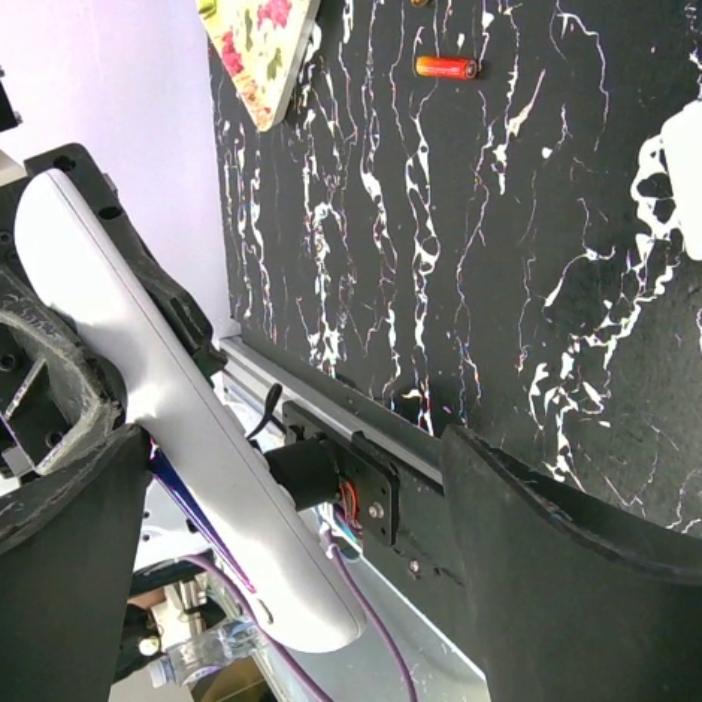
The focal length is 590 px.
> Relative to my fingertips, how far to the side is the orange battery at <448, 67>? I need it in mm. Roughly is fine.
right: 83 millimeters
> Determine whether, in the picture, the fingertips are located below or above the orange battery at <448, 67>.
below
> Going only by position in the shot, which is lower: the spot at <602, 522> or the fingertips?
the spot at <602, 522>
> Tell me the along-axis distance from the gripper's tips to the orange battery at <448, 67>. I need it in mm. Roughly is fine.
~260 millimeters
